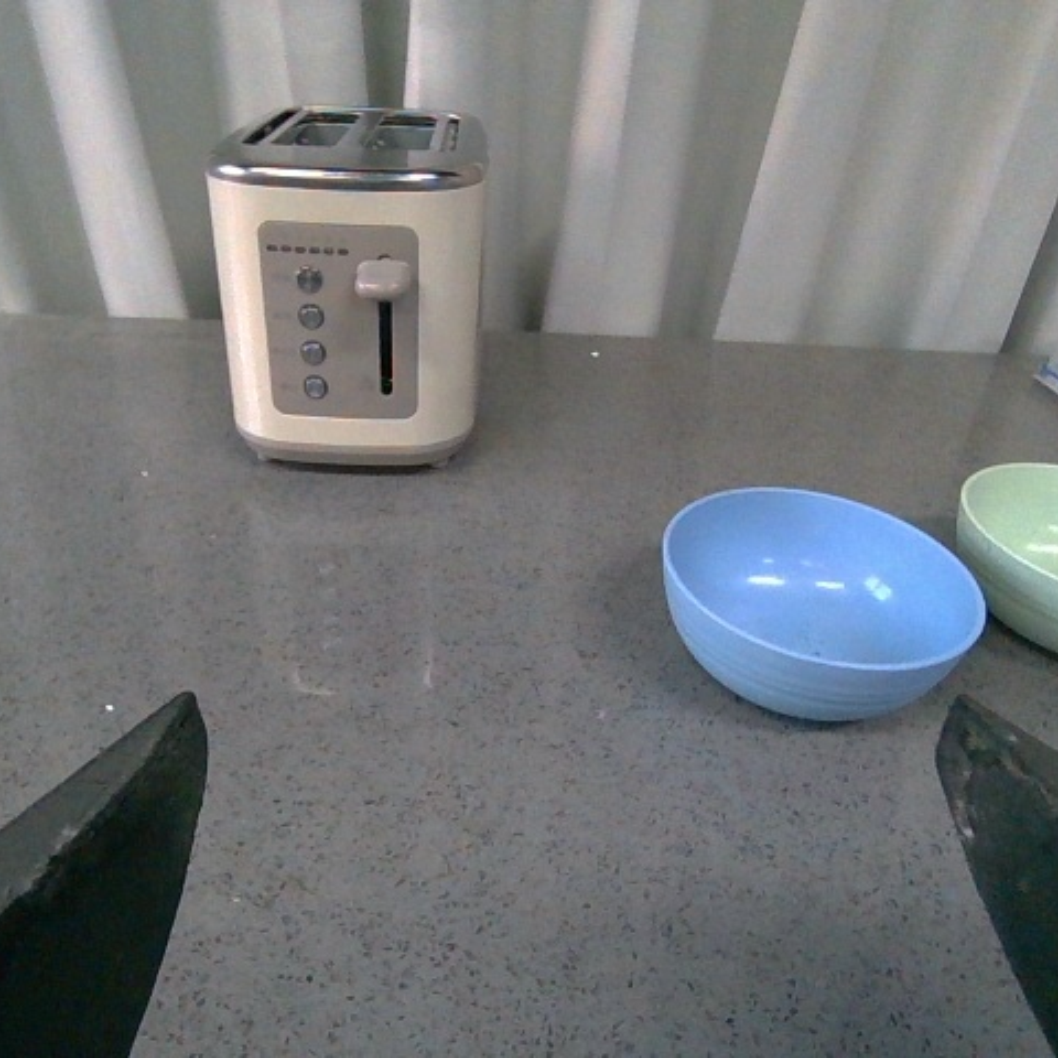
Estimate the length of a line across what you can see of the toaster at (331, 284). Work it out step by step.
Real size ≈ 14.1 cm
Edge pixels: (221, 280), (479, 290)
Size in pixels = √((479 - 221)² + (290 - 280)²) = 258 px
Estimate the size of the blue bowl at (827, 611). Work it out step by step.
Real size ≈ 12.8 cm
Edge pixels: (668, 603), (984, 603)
Size in pixels = 984 - 668 = 316 px
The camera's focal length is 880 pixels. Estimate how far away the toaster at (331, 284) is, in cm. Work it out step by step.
Distance from the camera = focal length × real size / size in pixels = 880 × 14.1 / 258 = 48.1 cm
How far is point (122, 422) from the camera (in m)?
0.602
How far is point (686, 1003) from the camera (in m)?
0.265
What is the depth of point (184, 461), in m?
0.554
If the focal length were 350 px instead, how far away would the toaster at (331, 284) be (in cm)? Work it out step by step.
Distance from the camera = focal length × real size / size in pixels = 350 × 14.1 / 258 = 19.1 cm
